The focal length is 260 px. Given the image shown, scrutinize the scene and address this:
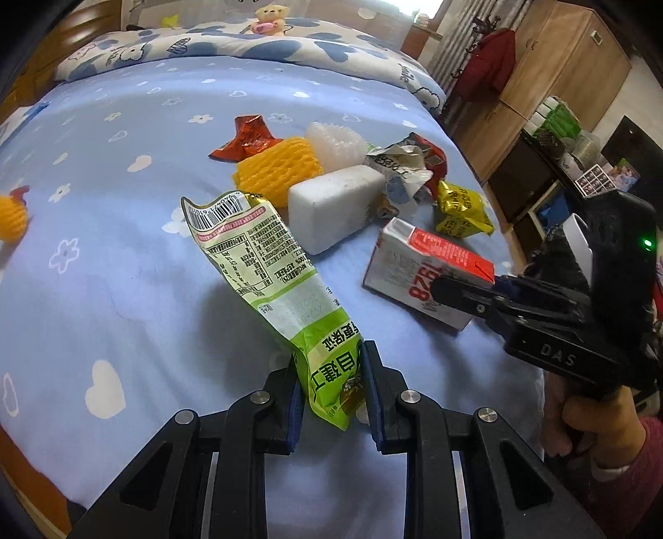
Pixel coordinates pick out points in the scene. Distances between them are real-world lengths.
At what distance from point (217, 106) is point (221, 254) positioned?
45.0cm

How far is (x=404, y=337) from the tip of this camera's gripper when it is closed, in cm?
7.9

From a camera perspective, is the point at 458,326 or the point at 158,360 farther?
the point at 458,326

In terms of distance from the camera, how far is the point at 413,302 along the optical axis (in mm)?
191

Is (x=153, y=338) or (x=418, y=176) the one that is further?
(x=418, y=176)

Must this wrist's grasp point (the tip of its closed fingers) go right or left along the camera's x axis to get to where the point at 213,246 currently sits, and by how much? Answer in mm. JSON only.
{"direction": "left", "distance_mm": 46}

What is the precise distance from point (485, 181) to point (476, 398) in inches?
70.83

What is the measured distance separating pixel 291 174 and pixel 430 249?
124mm

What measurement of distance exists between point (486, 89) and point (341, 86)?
5.036 ft

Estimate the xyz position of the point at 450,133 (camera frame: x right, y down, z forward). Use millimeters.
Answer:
(1056, -1386, 1885)

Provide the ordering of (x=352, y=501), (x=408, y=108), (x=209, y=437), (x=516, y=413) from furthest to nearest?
(x=408, y=108), (x=516, y=413), (x=352, y=501), (x=209, y=437)

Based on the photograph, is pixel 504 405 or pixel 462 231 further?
pixel 462 231

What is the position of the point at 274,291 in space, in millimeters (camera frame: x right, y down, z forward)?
(-23, 3, 96)

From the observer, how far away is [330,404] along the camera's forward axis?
10.3cm

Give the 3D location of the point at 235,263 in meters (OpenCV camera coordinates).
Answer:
(-0.037, -0.008, 0.091)

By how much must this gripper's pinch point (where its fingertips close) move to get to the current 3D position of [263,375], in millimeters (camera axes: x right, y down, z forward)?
(-45, 23, 21)

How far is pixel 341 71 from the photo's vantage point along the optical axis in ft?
2.101

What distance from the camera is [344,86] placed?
56.1 cm

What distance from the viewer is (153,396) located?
4.95 inches

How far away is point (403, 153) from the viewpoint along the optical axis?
0.665 ft

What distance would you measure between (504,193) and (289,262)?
168.8 cm

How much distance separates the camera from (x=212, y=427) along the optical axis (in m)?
0.065

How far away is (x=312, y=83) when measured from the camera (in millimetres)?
518

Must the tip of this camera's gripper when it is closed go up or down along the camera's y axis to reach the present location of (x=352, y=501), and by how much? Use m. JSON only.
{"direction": "down", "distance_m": 0.107}

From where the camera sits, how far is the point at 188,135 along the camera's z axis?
11.39 inches

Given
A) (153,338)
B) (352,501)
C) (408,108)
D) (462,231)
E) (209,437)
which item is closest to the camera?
(209,437)

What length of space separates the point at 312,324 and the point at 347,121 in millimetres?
440
